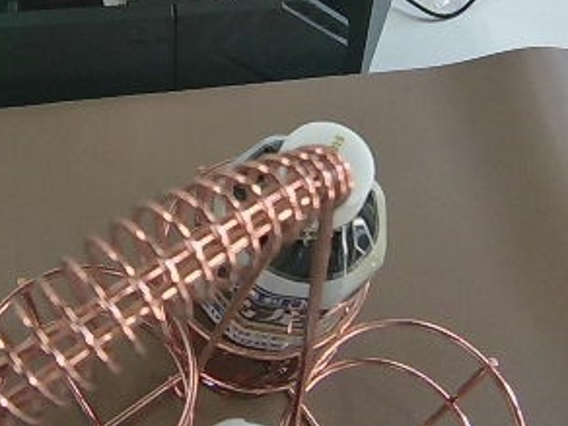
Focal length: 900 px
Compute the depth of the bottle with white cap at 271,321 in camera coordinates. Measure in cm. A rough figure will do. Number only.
36
